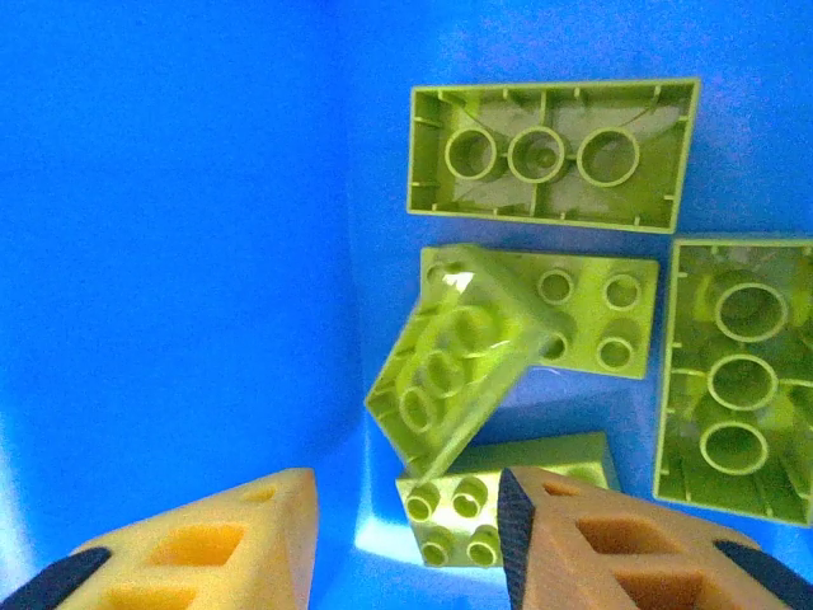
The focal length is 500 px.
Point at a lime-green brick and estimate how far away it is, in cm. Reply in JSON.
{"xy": [551, 153], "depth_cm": 13.1}
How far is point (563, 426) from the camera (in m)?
0.153
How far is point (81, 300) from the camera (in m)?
0.102
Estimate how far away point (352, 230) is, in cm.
17.0
